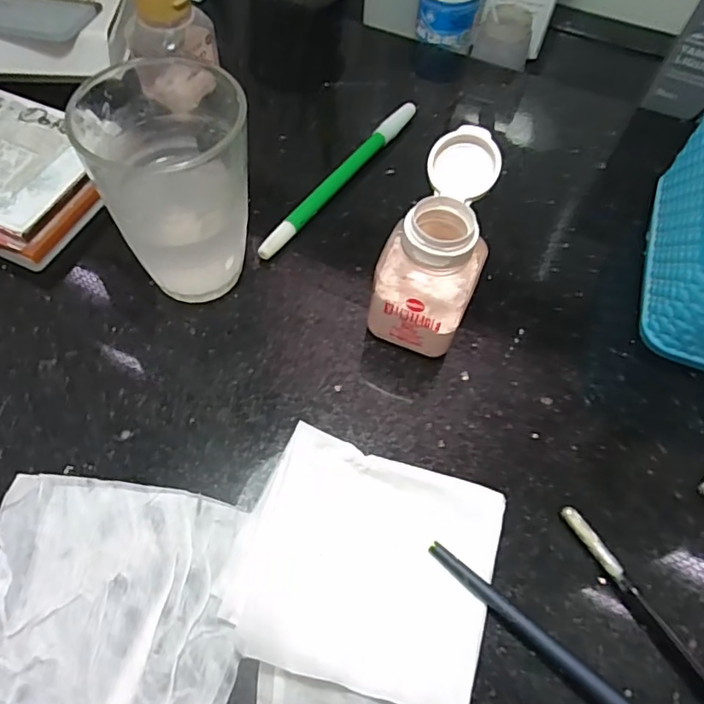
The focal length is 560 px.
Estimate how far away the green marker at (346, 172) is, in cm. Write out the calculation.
Opposite edges: (259, 257), (414, 104)
Physical size across the line of sight ≈ 12.4 cm
Apparent size = √((414 - 259)² + (257 - 104)²) = 218 px
Distance from the camera = focal length · physical size / apparent size = 560 · 12.4 / 218 = 31.9 cm
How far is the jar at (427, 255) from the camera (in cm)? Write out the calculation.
Opposite edges: (487, 130), (396, 345)
Physical size across the line of sight ≈ 10.4 cm
Apparent size = √((487 - 396)² + (345 - 130)²) = 233 px
Distance from the camera = focal length · physical size / apparent size = 560 · 10.4 / 233 = 25.0 cm
